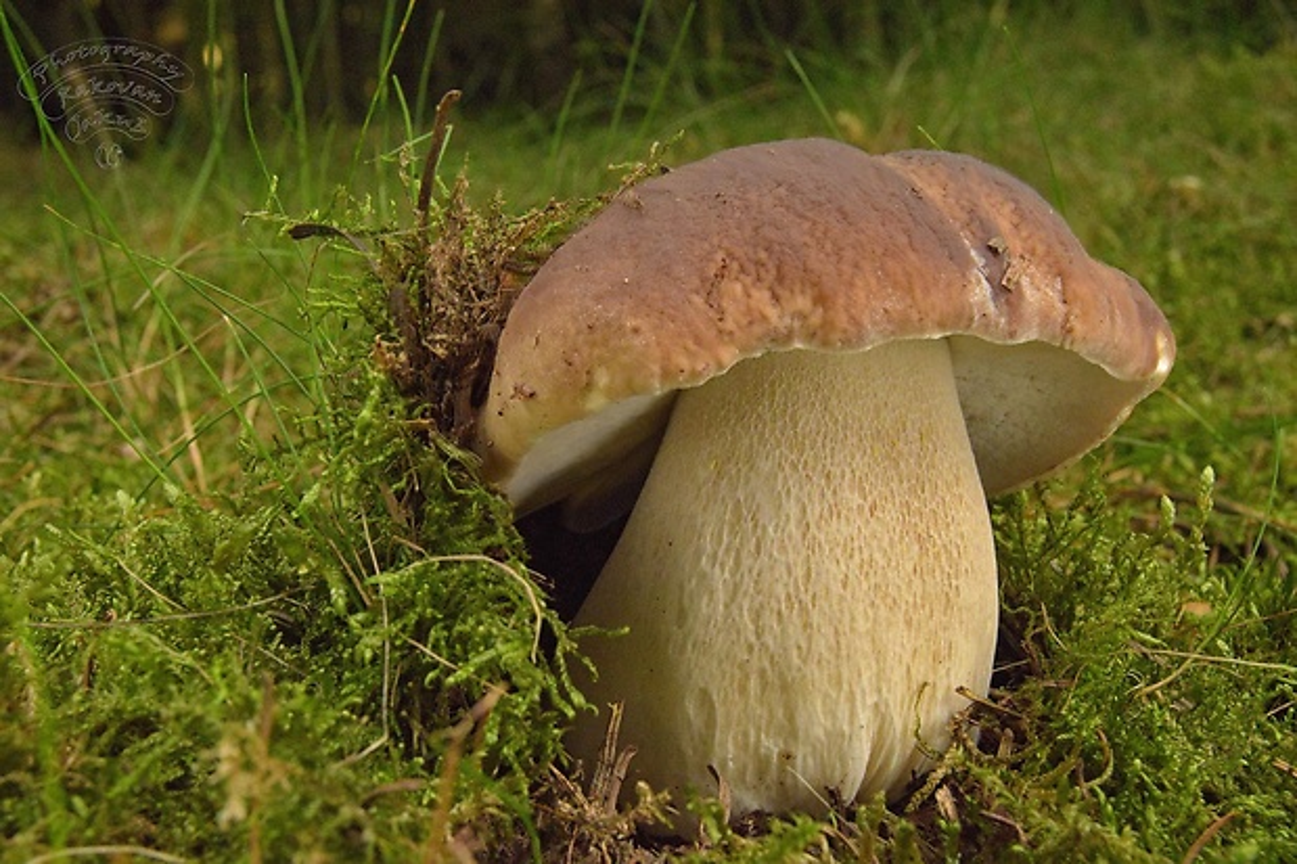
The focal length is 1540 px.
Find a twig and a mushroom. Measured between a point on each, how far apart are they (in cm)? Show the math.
Twig: pixel (434, 157), depth ≈ 28.3 cm
Mushroom: pixel (808, 448), depth ≈ 28.1 cm
Difference across the image ≈ 8.7 cm
Depth difference = 28.3 − 28.1 = 0.2 cm
Straight-line distance = √(difference across the image² + depth difference²) = √(8.7² + 0.2²) = 8.7 cm
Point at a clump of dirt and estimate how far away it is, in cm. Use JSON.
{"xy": [463, 285], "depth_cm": 28.8}
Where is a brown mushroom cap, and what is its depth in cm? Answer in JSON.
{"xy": [829, 298], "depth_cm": 24.5}
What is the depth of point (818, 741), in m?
0.274
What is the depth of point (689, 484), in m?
0.285
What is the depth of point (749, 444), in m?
0.282
